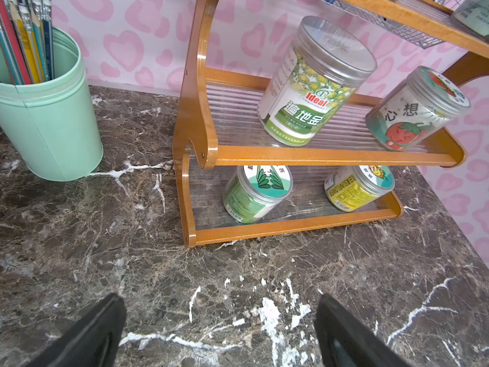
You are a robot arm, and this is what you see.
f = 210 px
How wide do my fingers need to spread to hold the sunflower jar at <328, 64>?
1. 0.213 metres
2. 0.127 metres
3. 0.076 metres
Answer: 3. 0.076 metres
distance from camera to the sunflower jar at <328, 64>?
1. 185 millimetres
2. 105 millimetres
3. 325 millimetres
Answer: 1. 185 millimetres
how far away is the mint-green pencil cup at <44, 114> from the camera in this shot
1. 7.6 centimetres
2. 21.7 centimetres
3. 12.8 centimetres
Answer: 2. 21.7 centimetres
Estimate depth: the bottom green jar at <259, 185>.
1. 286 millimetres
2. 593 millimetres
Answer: 1. 286 millimetres
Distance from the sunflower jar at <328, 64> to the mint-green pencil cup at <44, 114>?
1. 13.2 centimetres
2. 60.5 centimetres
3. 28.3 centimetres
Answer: 3. 28.3 centimetres
